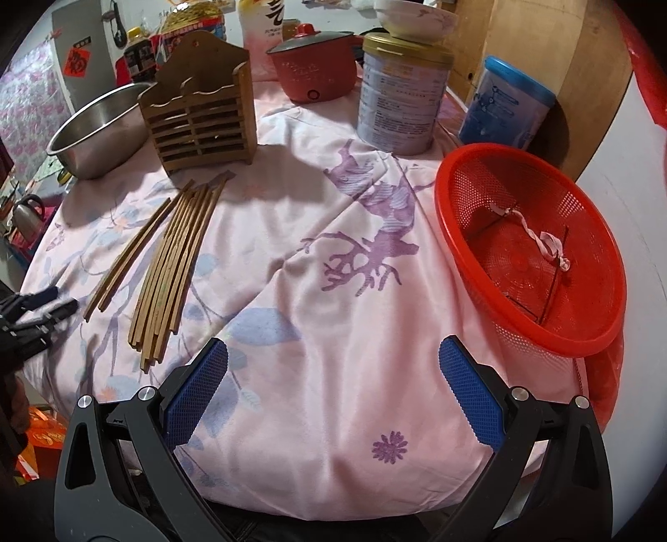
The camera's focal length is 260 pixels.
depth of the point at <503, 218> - 0.28 m
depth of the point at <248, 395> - 0.18 m
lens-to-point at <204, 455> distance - 0.14 m
